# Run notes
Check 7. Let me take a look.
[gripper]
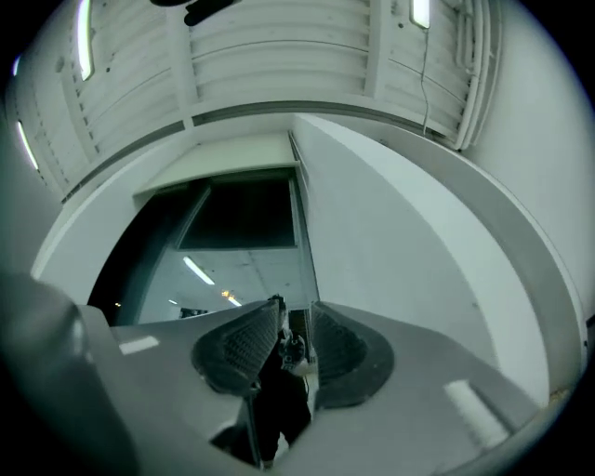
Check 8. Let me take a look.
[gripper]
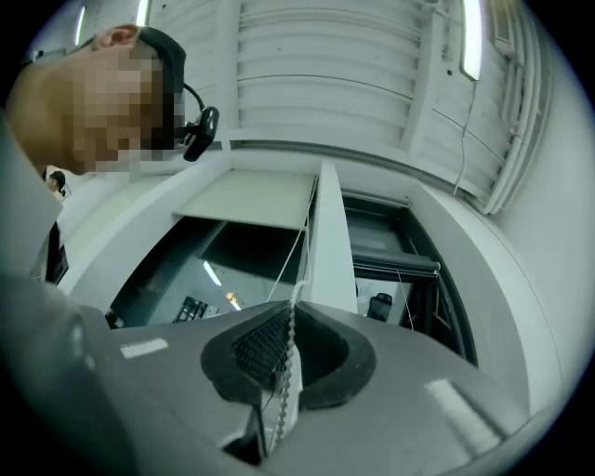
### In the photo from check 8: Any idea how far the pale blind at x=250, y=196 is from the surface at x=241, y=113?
About 97.4 cm.

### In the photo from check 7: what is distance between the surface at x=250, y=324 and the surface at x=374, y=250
About 12.2 cm.

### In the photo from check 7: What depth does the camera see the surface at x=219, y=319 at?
About 6.4 cm.

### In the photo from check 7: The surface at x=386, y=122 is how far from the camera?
About 103.7 cm.

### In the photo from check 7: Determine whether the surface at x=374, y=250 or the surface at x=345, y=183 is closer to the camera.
The surface at x=374, y=250.

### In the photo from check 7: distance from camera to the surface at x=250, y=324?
About 7.3 cm.

